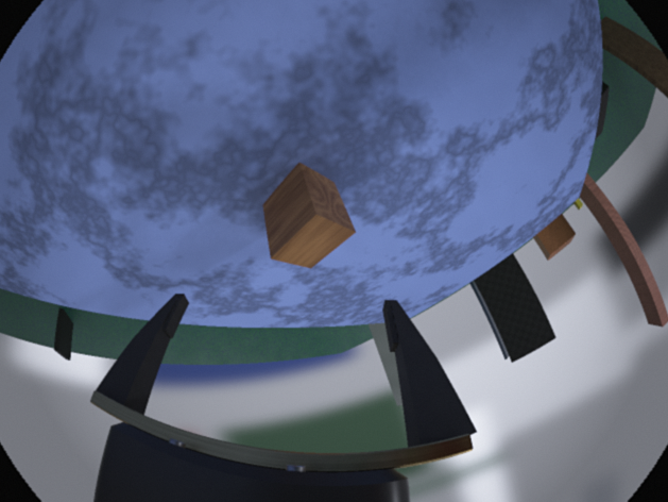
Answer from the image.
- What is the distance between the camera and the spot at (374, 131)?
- 5.0 inches
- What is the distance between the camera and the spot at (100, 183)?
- 3.5 inches
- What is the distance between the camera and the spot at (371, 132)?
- 5.0 inches
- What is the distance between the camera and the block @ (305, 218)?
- 4.5 inches
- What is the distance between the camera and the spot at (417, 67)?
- 3.8 inches
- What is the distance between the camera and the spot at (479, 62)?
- 3.7 inches
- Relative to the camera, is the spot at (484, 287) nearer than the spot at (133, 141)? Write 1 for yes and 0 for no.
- 0
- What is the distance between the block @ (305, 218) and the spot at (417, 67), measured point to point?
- 4.1 inches
